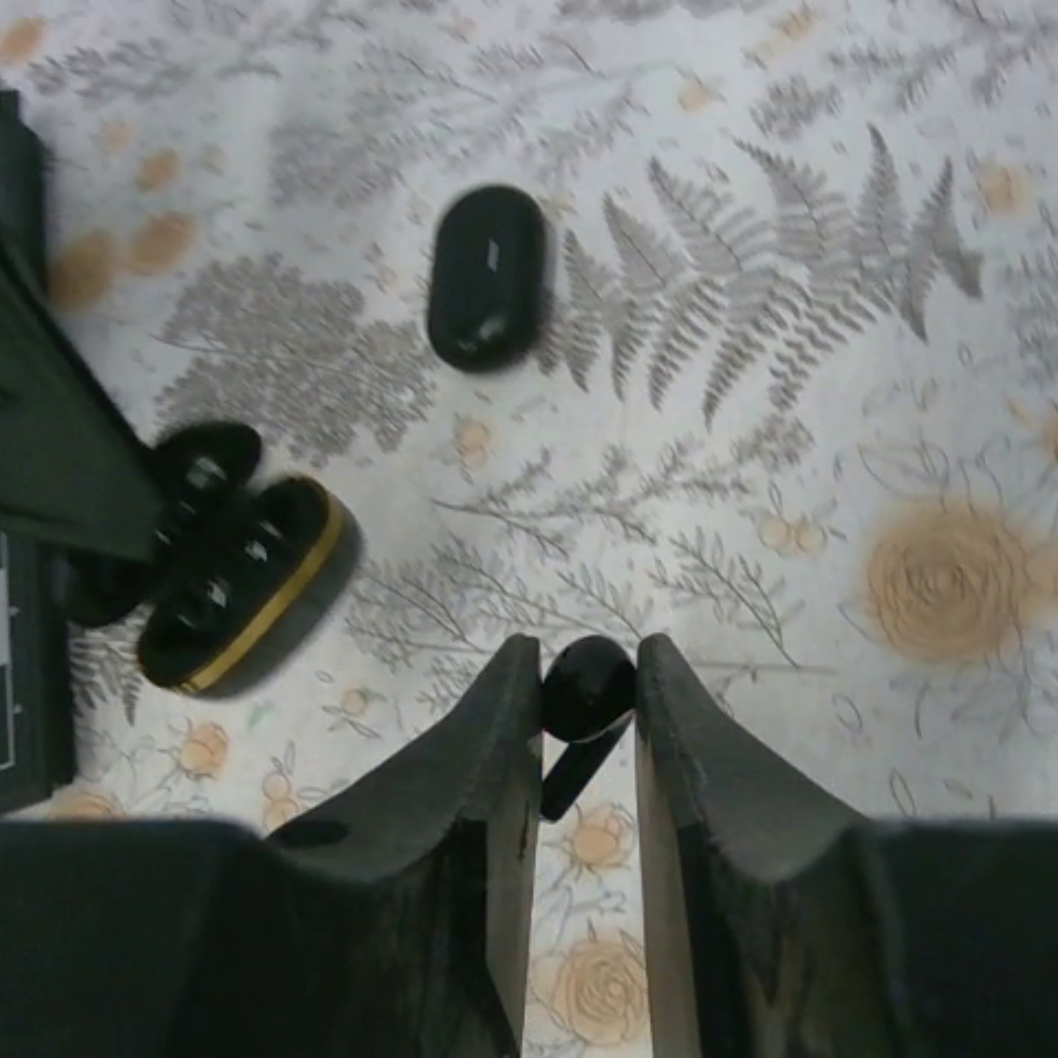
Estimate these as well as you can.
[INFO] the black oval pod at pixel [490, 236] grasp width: 37 millimetres
